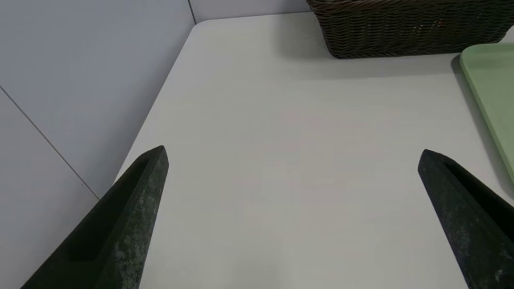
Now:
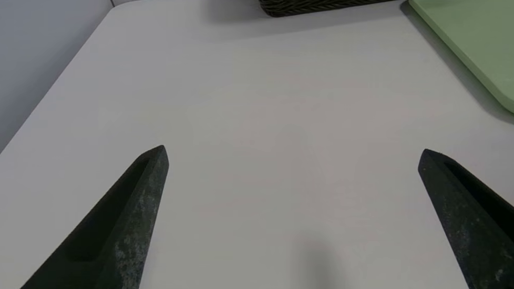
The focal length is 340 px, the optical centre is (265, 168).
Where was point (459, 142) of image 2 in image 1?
hidden
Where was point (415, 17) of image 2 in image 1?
[461, 76]
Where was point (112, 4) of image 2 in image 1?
[194, 21]
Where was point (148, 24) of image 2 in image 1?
[226, 49]
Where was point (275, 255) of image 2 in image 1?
[321, 285]
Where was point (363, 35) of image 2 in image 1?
[413, 92]
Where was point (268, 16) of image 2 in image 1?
[332, 56]
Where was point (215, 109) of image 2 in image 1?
[282, 151]
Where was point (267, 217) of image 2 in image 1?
[318, 255]
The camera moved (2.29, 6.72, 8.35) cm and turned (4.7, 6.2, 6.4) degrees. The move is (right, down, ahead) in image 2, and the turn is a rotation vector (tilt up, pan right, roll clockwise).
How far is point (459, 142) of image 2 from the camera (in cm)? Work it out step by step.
Match in image 1: hidden, so can't triangulate
Depth by eye ≈ 23.8 cm
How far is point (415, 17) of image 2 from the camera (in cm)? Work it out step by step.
Match in image 1: (461, 76)
Lens distortion: small
Without the rotation = (461, 76) rotated by (-4.7, -6.2, -6.4) degrees = (403, 92)
Disparity in y = 92 − 17 = 75 px
Pixels from centre = 92 − 168 = -76 px
Depth = (focal length × move down − pixels from centre × move ahead) / disparity = (340 × 6.72 − (-76) × 8.35) / 75 = (2284.8 − (-634.6)) / 75 = 2919.4 / 75 = 38.9 cm
